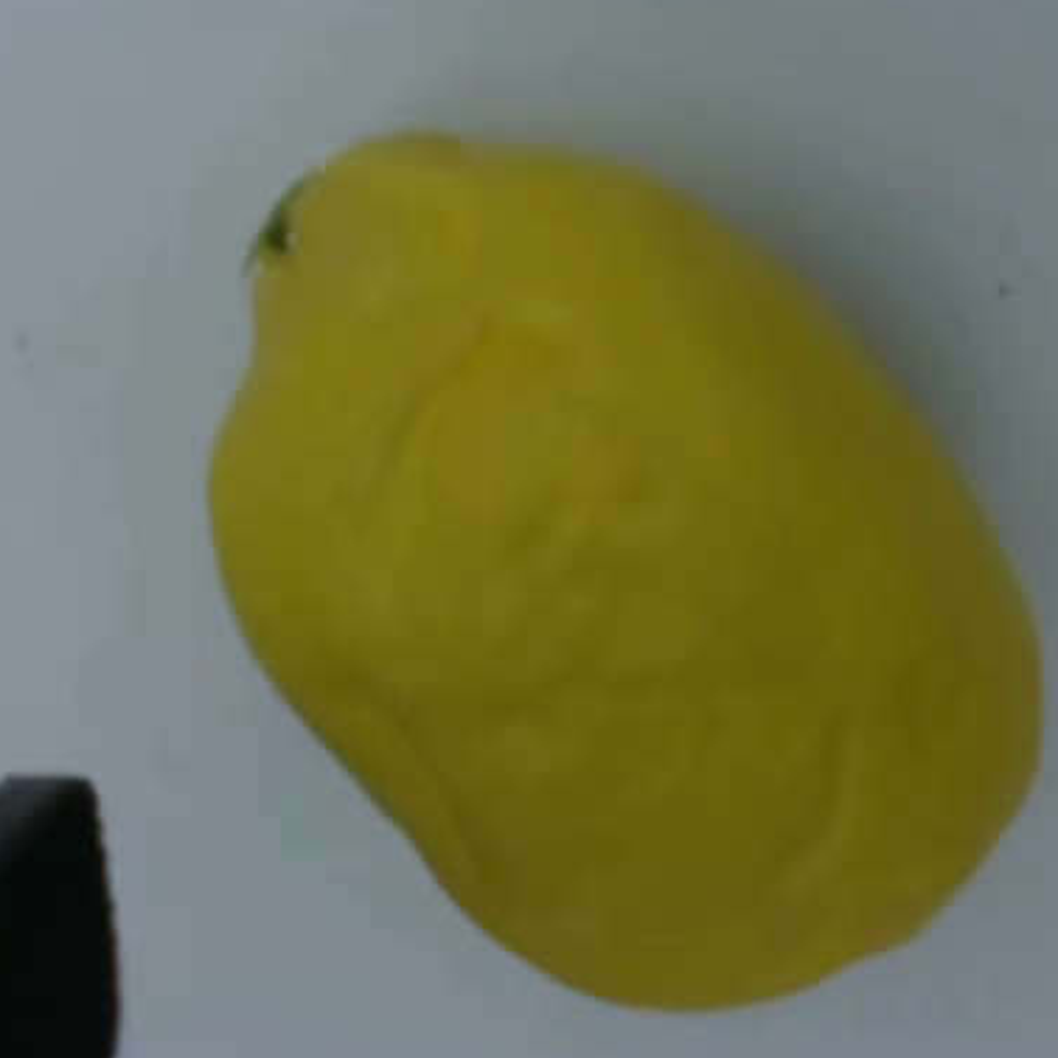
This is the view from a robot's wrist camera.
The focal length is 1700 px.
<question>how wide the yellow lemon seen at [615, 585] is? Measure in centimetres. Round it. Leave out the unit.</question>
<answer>6</answer>
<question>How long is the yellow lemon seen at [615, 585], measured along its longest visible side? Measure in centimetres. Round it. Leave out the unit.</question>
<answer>9</answer>
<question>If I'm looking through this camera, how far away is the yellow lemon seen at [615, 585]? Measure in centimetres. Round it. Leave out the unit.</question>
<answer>14</answer>
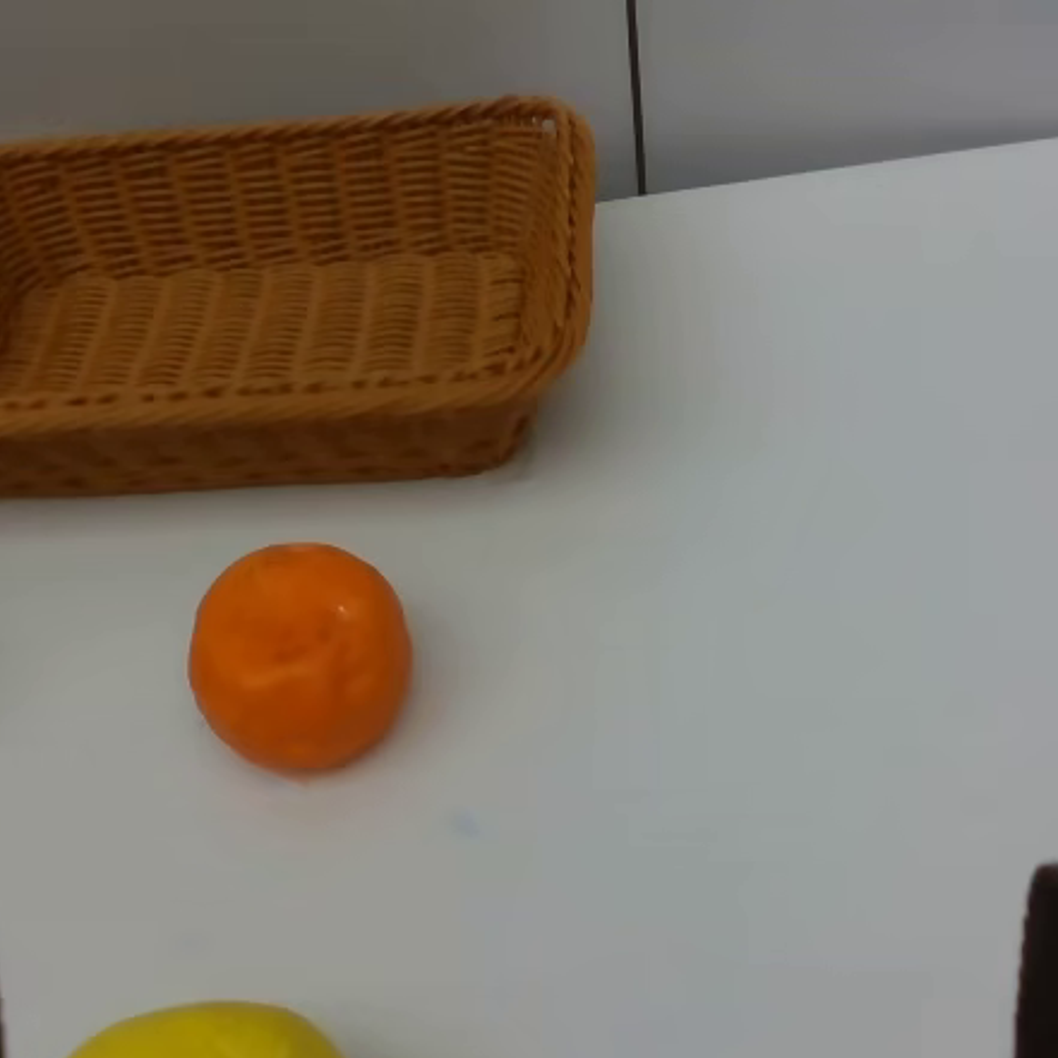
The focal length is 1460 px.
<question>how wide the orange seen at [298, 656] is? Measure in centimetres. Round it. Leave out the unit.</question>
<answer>7</answer>
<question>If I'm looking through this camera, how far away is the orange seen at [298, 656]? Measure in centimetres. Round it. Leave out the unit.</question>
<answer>44</answer>
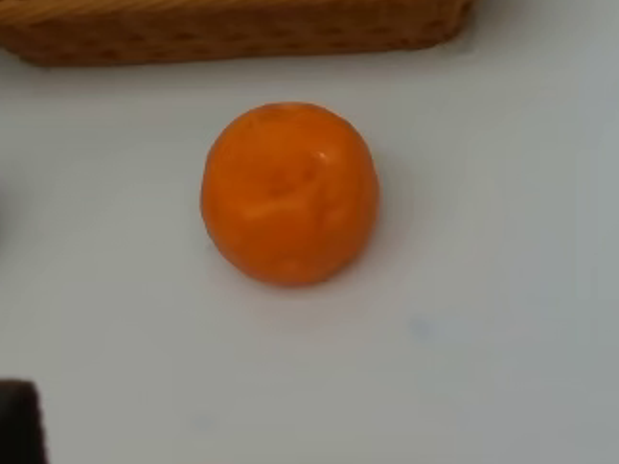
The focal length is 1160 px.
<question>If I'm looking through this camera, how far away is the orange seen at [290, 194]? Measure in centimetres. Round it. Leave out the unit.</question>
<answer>44</answer>
